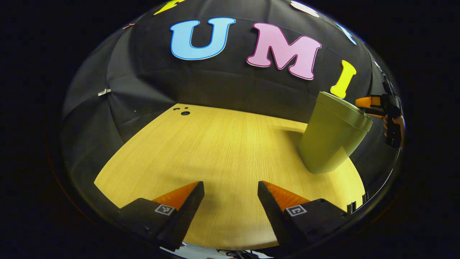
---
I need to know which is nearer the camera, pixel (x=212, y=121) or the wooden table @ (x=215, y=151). The wooden table @ (x=215, y=151).
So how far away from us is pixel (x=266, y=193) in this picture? 115 mm.
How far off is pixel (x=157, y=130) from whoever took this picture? 456 mm.
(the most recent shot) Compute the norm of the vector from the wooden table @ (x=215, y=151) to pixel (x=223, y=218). 251 mm.
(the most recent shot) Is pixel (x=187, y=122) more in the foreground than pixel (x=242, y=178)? No.
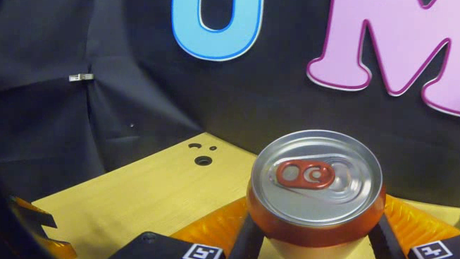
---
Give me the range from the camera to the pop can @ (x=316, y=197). 83 mm.
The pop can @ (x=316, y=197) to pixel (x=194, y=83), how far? 603 mm.
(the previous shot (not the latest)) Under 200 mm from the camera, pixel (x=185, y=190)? Yes.
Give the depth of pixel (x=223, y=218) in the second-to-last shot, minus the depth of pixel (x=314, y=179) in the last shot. 107 mm.
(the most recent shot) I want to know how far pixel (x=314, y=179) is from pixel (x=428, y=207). 607 mm.
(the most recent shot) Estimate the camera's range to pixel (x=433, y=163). 317 mm.
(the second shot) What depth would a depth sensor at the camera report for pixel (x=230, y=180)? 643 mm.
